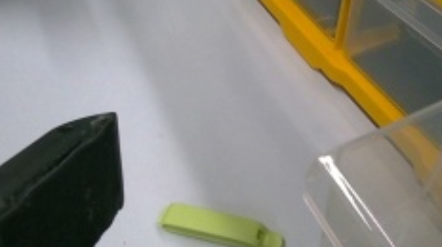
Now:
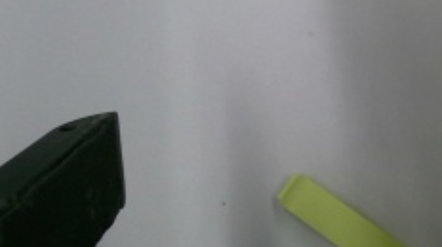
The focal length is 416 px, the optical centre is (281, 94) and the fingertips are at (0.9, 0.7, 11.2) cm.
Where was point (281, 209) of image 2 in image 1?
[163, 230]
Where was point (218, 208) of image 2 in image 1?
[121, 246]
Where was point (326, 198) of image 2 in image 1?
[188, 208]
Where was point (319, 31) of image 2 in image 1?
[165, 132]
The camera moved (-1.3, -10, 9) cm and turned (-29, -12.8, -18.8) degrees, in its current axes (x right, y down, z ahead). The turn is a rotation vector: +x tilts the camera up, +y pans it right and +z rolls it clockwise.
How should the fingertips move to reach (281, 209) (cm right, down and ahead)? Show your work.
Match in image 1: (163, 230)
Lens distortion: small
With the camera's turn undone = (163, 230) rotated by (29, 12.8, 18.8) degrees = (259, -12)
Parallax in y = -12 - 209 = -221 px
Pixels from centre = -12 - 94 = -106 px
Depth = (focal length * move down - pixels from centre * move ahead) / parallax = (416 * (-10) - (-106) * 9) / (-221) = (-4160 - (-954)) / (-221) = -3206 / (-221) = 14.5 cm
Right of the camera = (x - centre x) * depth / focal length = (281 - 281) * 14.5 / 416 = 0.0 cm
Down from the camera = (y - centre y) * depth / focal length = (209 - 94) * 14.5 / 416 = 4.0 cm
From the fingertips = (right, down, depth) - fingertips = (0.0, 4.0, 14.5) - (0.9, 0.7, 11.2) = (-0.9, 3.3, 3.3) cm
Between the fingers? no
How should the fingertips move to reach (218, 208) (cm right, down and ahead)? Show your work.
Match in image 1: (121, 246)
Lens distortion: small
With the camera's turn undone = (121, 246) rotated by (29, 12.8, 18.8) degrees = (220, -11)
Parallax in y = -11 - 208 = -219 px
Pixels from centre = -11 - 94 = -105 px
Depth = (focal length * move down - pixels from centre * move ahead) / parallax = (416 * (-10) - (-105) * 9) / (-219) = (-4160 - (-945)) / (-219) = -3215 / (-219) = 14.7 cm
Right of the camera = (x - centre x) * depth / focal length = (218 - 281) * 14.7 / 416 = -2.2 cm
Down from the camera = (y - centre y) * depth / focal length = (208 - 94) * 14.7 / 416 = 4.0 cm
From the fingertips = (right, down, depth) - fingertips = (-2.2, 4.0, 14.7) - (0.9, 0.7, 11.2) = (-3.1, 3.3, 3.5) cm
Between the fingers? no
